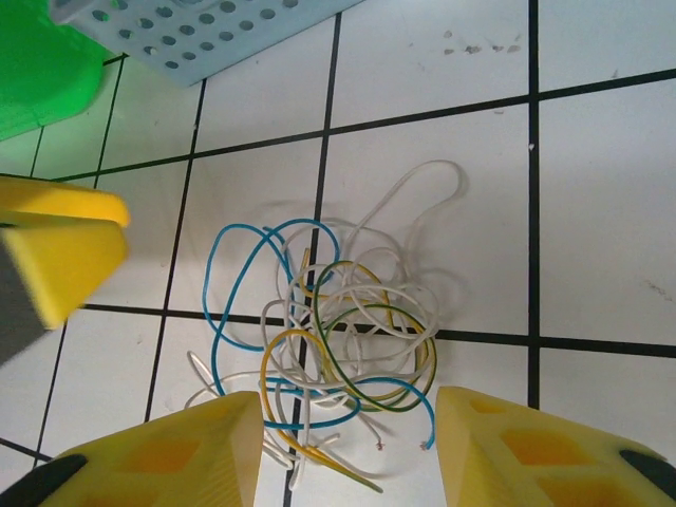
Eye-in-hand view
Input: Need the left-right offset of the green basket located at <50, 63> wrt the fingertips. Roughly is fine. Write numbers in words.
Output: Left: twenty-one centimetres
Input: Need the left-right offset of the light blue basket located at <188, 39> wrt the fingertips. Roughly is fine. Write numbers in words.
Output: Left: nine centimetres
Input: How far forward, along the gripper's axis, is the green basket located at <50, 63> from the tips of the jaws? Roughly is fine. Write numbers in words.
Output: Twenty-five centimetres
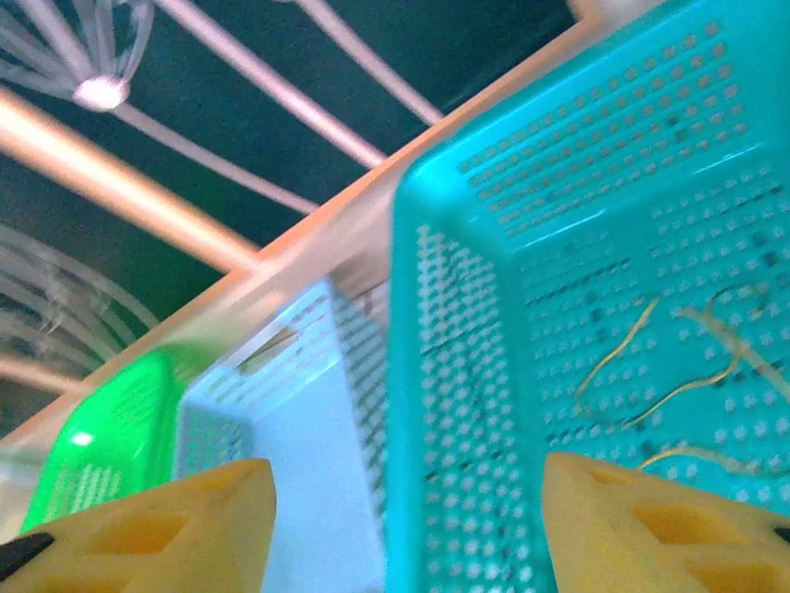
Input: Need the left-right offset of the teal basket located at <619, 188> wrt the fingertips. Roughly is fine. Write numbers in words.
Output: Right: fifteen centimetres
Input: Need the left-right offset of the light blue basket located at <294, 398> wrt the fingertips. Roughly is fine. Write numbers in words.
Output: Left: ten centimetres
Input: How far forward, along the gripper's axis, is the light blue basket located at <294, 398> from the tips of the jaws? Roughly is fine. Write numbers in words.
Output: Thirty-three centimetres
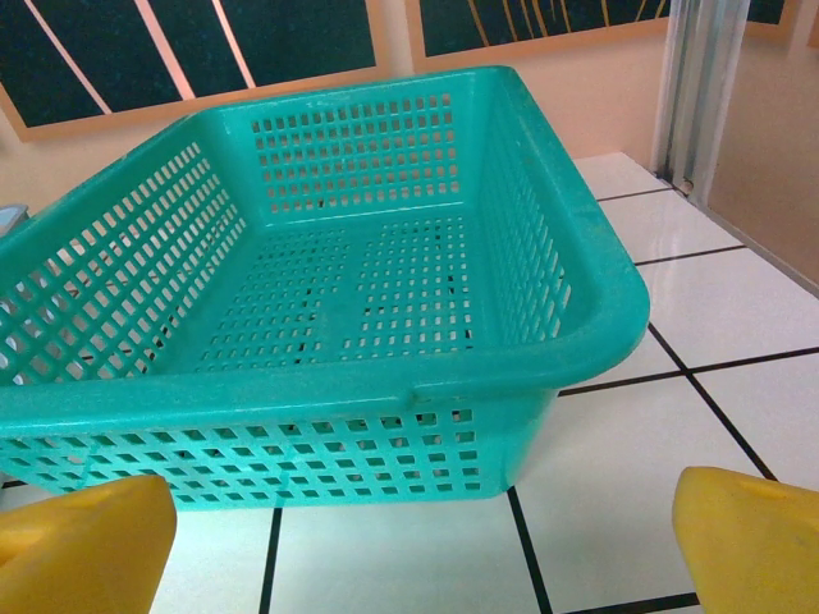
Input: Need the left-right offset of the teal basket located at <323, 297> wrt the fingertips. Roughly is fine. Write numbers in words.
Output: Left: six centimetres
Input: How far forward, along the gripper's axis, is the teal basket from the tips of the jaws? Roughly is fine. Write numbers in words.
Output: Twenty-five centimetres
